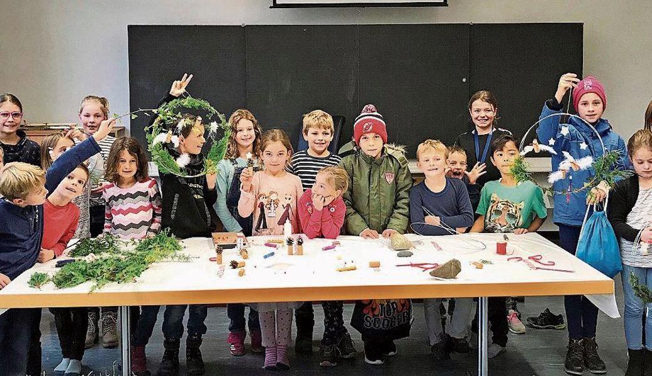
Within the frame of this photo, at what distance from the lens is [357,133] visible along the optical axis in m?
4.21

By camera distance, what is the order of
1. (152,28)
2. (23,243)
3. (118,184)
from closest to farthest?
(23,243) → (118,184) → (152,28)

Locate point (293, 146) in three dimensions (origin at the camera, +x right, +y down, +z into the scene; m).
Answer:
(-0.29, -0.37, 6.47)

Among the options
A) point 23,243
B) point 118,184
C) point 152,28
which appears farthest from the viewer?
point 152,28

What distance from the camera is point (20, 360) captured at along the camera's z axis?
3352 millimetres

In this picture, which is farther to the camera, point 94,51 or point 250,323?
point 94,51

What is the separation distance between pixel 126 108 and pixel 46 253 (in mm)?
3467

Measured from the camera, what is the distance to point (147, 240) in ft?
12.1

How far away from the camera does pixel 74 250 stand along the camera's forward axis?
3.61m

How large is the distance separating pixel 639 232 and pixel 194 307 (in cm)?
232

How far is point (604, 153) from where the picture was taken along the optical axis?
3.63 meters

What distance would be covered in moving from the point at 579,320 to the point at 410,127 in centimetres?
310

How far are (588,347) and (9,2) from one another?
5701mm

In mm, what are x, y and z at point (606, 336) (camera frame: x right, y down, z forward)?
(1724, 915, 4457)

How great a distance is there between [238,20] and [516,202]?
3.62 m

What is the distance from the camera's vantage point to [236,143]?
436 centimetres

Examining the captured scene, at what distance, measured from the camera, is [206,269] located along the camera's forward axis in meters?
3.34

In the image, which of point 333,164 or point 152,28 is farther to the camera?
point 152,28

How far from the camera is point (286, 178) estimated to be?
410 cm

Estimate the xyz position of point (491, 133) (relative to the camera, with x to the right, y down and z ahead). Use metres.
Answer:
(1.02, -0.33, 4.46)

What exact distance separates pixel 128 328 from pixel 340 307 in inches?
48.7

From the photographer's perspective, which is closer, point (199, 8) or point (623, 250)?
point (623, 250)

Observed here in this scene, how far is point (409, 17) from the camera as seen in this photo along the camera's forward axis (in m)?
6.80
